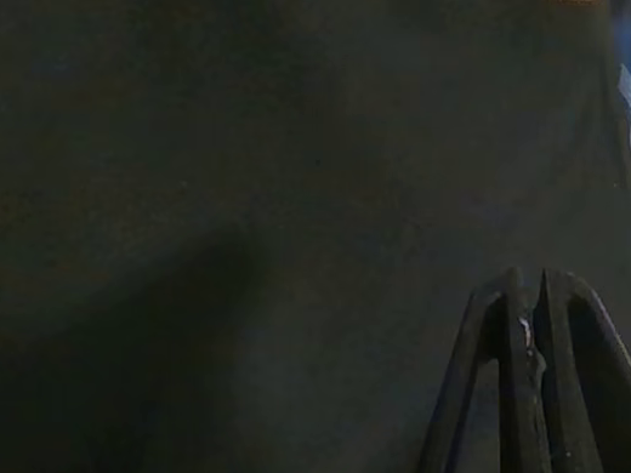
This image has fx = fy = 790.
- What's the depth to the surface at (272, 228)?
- Along the camera's viewing axis, the surface at (272, 228) is 23.6cm out.
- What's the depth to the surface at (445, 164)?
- Along the camera's viewing axis, the surface at (445, 164) is 25.4cm out.
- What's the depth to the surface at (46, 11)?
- Along the camera's viewing axis, the surface at (46, 11) is 21.9cm out.
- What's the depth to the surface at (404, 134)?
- Along the camera's viewing axis, the surface at (404, 134) is 25.0cm out.
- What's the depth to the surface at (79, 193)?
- Along the camera's viewing axis, the surface at (79, 193) is 22.1cm out.
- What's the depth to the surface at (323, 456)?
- Along the camera's viewing axis, the surface at (323, 456) is 23.7cm out.
